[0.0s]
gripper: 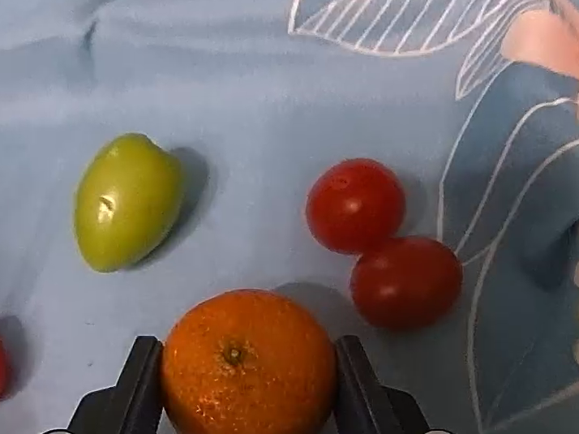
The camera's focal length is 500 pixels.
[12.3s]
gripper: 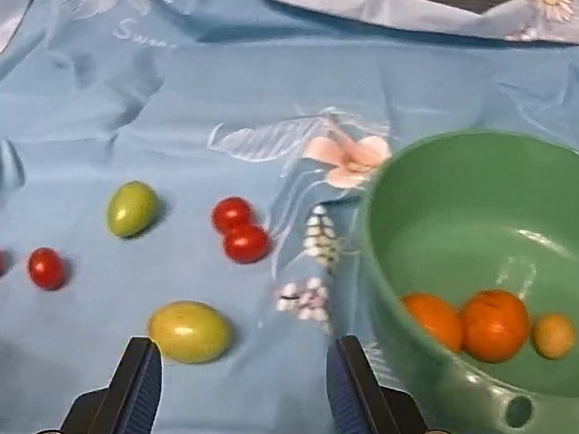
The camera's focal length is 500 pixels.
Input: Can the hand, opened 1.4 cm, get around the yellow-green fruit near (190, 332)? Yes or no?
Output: No.
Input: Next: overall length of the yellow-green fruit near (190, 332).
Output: close to 4.9 cm
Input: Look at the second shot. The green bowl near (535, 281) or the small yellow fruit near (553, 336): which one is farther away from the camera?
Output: Farther: the green bowl
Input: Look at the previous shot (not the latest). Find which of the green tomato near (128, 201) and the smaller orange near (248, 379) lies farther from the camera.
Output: It would be the green tomato.
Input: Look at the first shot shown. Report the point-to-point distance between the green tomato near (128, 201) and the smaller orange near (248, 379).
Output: Straight line: 7.1 cm.
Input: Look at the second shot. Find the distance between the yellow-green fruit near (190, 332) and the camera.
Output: I'd estimate 26.2 cm.
